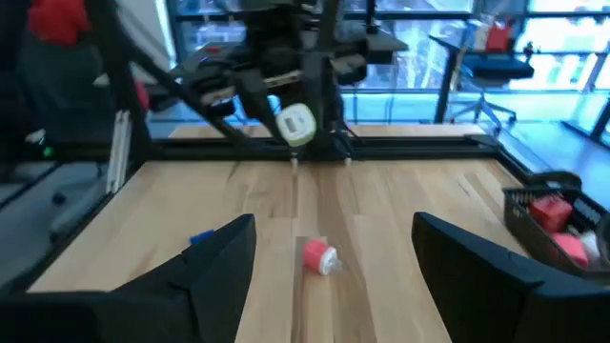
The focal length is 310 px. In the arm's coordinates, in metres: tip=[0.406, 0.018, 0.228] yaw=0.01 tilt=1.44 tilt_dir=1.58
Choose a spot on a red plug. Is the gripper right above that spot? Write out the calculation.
Red plug: pixel (551, 209)
Going straight down, the gripper lands: below the picture
Error right in the picture ~ 0.301 m
Error up in the picture ~ 0.244 m
Picture right, in the arm's axes = (cos(yaw), sin(yaw)) = (cos(0.01), sin(0.01)) = (1.000, 0.010)
Picture up, in the arm's axes = (-sin(yaw), cos(yaw)) = (-0.010, 1.000)
Move = error right * picture right + error up * picture up = 0.301 * (1.000, 0.010) + 0.244 * (-0.010, 1.000) = (0.299, 0.247) m
Target = tip + move = (0.406, 0.018) + (0.299, 0.247) = (0.705, 0.265) m
Length of the move = sqrt(0.299**2 + 0.247**2) = 0.388 m
Lined up (within 0.02 m)? 0.388 >= 0.02, so no
